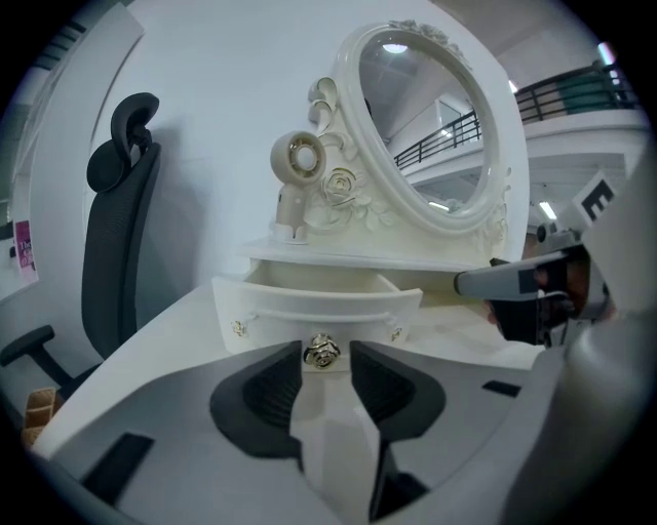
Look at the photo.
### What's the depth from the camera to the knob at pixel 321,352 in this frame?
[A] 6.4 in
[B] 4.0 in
[B]

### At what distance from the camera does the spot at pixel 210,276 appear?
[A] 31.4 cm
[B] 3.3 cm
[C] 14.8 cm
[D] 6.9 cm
[A]

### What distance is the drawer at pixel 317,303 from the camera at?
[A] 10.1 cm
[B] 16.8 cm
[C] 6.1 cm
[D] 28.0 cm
[A]

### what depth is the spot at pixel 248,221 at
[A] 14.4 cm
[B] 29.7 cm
[B]

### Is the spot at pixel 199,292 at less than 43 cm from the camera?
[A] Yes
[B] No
[A]

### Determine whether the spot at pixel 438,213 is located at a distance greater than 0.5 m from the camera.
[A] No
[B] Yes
[A]

